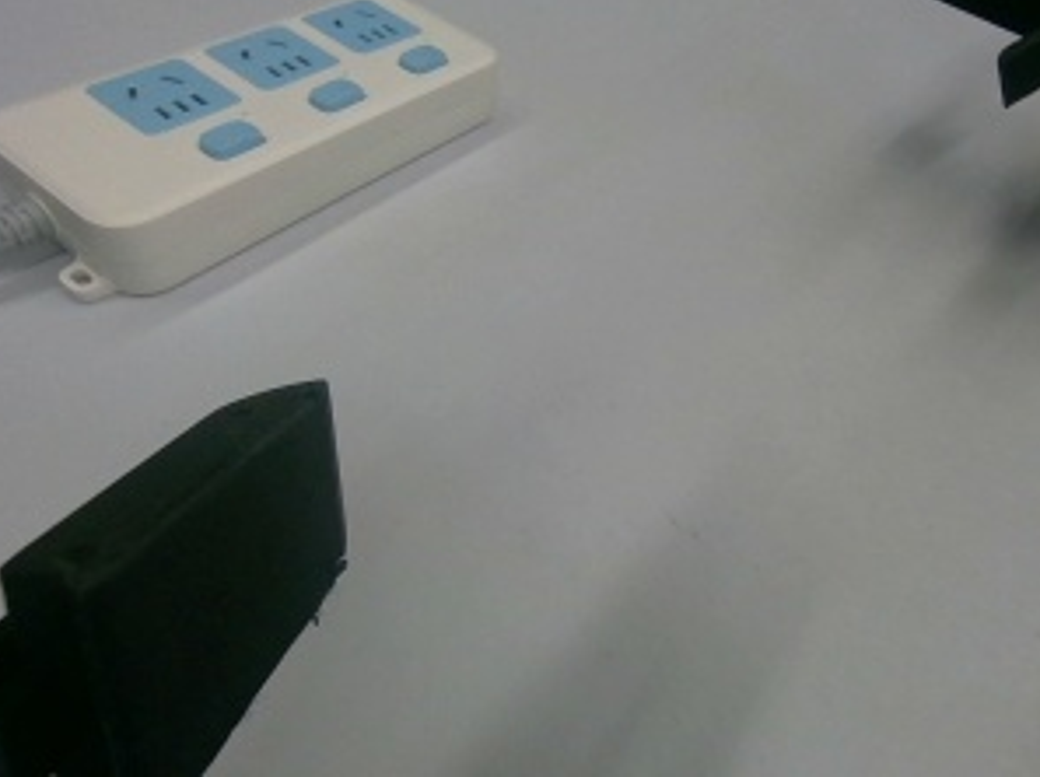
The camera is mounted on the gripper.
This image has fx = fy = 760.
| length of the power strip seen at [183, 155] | 6.3 in |
